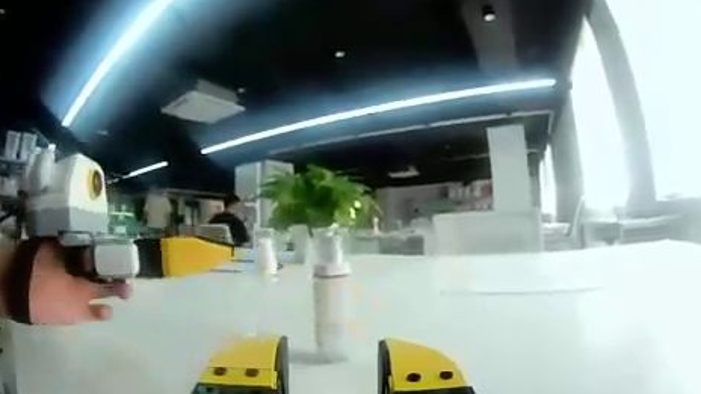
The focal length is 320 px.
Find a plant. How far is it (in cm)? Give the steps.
Position in the image: (316, 197)
Endpoints: (265, 198), (369, 194)
Apparent size = √((369 - 265)² + (198 - 194)²) = 104 px
Actual size ≈ 32.8 cm
Depth = focal length × actual size / apparent size = 320 × 32.8 / 104 = 100.9 cm
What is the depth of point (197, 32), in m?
2.677
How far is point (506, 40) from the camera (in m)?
2.771
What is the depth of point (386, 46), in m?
3.089
